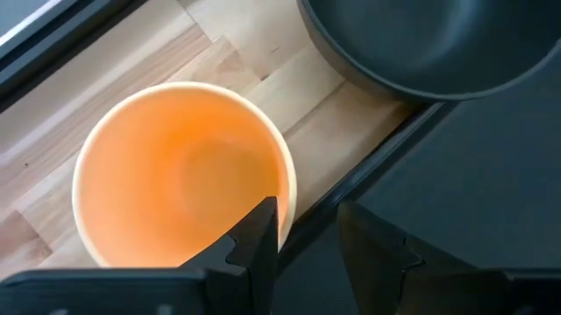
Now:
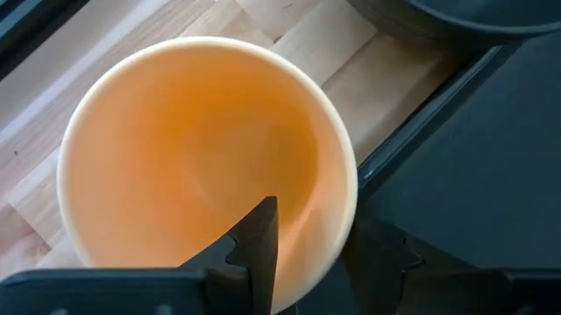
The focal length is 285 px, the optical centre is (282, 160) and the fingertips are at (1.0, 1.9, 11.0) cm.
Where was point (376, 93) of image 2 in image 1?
[348, 127]
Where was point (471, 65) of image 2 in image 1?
[423, 111]
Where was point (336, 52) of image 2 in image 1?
[313, 92]
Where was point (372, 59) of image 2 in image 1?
[345, 99]
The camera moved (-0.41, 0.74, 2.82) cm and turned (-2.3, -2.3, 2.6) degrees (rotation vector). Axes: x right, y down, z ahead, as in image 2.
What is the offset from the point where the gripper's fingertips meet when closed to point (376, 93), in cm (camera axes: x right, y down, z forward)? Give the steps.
In image 1: (348, 127)
Lens distortion: small
Corrected for the turn = (348, 127) rotated by (2.3, 2.3, -2.6) degrees = (359, 112)
Shift in y = 112 − 93 = 19 px
Pixels from centre = 112 − 160 = -48 px
Depth = (focal length × move down − pixels from centre × move ahead) / shift = (285 × 0.74 − (-48) × 2.82) / 19 = (210.9 − (-135.36)) / 19 = 346.26 / 19 = 18.2 cm
Right of the camera = (x − centre x) × depth / focal length = (376 − 282) × 18.2 / 285 = 6.0 cm
Down from the camera = (y − centre y) × depth / focal length = (93 − 160) × 18.2 / 285 = -4.3 cm
Offset = (right, down, depth) − fingertips = (6.0, -4.3, 18.2) − (1.0, 1.9, 11.0) = (5.0, -6.2, 7.2) cm
Is that point where the fingertips would close? no
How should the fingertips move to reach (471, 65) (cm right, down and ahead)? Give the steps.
In image 1: (423, 111)
Lens distortion: small
Corrected for the turn = (423, 111) rotated by (2.3, 2.3, -2.6) degrees = (436, 91)
Shift in x = 436 − 471 = -35 px
Pixels from centre = 436 − 282 = 154 px
Depth = (focal length × move right − pixels from centre × move ahead) / shift = (285 × (-0.41) − 154 × 2.82) / (-35) = (-116.85 − 434.28) / (-35) = -551.13 / (-35) = 15.7 cm
Right of the camera = (x − centre x) × depth / focal length = (471 − 282) × 15.7 / 285 = 10.4 cm
Down from the camera = (y − centre y) × depth / focal length = (65 − 160) × 15.7 / 285 = -5.2 cm
Offset = (right, down, depth) − fingertips = (10.4, -5.2, 15.7) − (1.0, 1.9, 11.0) = (9.4, -7.1, 4.7) cm
Is that point where the fingertips would close? no
